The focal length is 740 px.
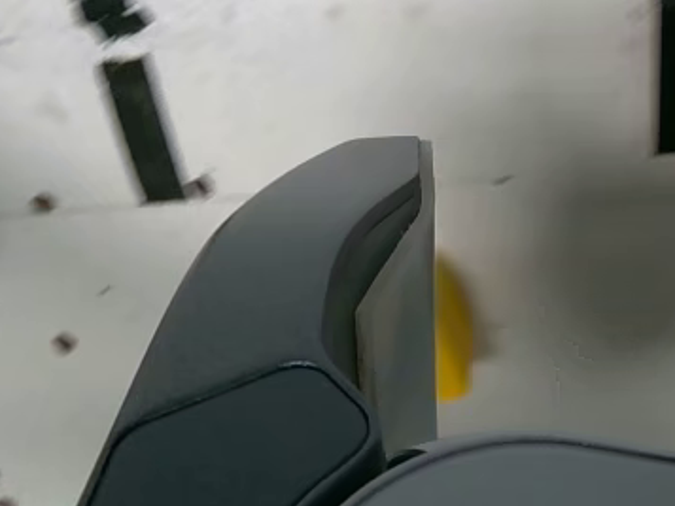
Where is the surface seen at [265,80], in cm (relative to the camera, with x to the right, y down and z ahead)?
(-2.4, -6.0, 25.6)

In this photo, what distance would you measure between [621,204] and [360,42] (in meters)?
0.108

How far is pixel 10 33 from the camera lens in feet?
0.868

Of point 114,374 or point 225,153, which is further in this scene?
point 114,374

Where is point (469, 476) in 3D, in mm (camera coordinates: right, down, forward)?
(11, 19, 62)

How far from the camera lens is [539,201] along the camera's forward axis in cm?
25.9

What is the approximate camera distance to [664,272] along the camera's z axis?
26.4 cm

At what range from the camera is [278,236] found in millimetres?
98

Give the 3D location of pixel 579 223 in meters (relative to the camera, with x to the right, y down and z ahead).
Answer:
(0.088, -0.011, 0.261)

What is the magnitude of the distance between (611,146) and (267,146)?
0.396 feet

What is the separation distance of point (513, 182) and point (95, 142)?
0.504ft

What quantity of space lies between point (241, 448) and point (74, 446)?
321 millimetres

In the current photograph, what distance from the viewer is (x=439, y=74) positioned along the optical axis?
0.244 m

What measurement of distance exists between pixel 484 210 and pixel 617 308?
2.59 inches

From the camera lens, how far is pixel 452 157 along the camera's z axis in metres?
0.258

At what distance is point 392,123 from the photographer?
25.5 centimetres

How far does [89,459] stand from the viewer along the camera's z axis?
366mm

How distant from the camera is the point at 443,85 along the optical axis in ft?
0.806

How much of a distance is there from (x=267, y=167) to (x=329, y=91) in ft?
0.125

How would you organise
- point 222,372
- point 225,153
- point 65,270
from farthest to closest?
point 65,270, point 225,153, point 222,372

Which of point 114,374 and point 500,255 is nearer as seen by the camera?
point 500,255

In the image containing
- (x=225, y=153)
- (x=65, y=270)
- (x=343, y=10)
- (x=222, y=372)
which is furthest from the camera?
(x=65, y=270)

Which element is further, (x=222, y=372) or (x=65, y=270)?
(x=65, y=270)
